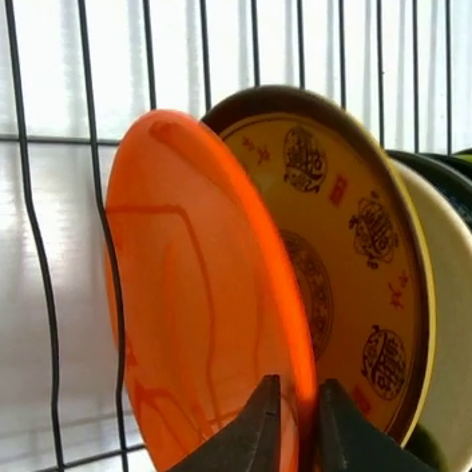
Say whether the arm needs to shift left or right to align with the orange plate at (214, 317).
The orange plate at (214, 317)? left.

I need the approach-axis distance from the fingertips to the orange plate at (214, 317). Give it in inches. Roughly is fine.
Something like 1 in.

